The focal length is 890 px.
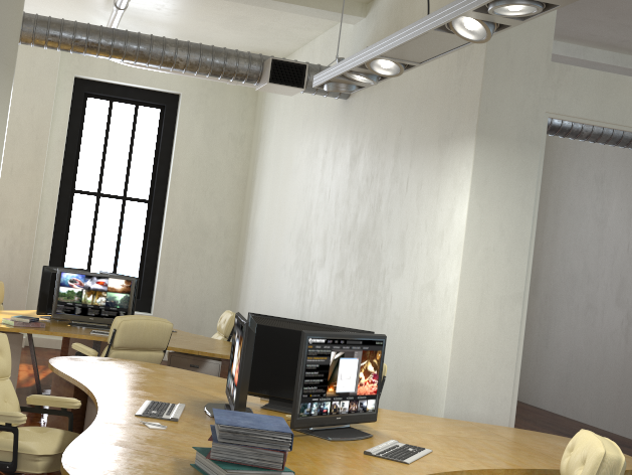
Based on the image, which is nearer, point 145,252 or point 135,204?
point 145,252

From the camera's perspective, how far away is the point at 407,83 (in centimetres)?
817

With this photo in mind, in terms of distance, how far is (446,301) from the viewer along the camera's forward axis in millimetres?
6943

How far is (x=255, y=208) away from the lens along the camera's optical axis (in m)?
12.7

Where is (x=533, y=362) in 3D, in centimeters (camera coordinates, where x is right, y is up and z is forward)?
(328, -191, 1423)

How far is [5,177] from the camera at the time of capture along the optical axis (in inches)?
473

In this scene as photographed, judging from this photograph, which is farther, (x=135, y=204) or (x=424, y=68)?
(x=135, y=204)

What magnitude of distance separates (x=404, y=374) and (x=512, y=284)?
1195 mm

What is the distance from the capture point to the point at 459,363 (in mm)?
6811

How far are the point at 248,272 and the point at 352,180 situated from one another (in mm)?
3814

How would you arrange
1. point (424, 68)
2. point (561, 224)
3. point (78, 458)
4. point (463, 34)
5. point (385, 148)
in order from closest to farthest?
point (78, 458) < point (463, 34) < point (424, 68) < point (385, 148) < point (561, 224)

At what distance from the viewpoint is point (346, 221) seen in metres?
9.19

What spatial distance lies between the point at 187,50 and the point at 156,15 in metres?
2.04

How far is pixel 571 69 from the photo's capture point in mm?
7096

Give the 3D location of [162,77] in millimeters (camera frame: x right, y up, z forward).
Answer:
(-2273, 2357, 12960)

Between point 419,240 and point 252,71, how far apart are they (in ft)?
9.26

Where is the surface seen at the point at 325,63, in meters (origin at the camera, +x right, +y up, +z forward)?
(0.09, 2.04, 10.52)

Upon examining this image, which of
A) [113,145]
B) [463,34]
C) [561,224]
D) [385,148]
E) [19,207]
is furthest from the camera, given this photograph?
[113,145]

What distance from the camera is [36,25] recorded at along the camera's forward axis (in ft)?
27.7

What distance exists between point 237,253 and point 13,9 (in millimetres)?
7552

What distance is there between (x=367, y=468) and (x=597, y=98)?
4.14 m

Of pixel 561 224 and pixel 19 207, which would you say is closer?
pixel 19 207

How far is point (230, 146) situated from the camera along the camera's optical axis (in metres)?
13.3
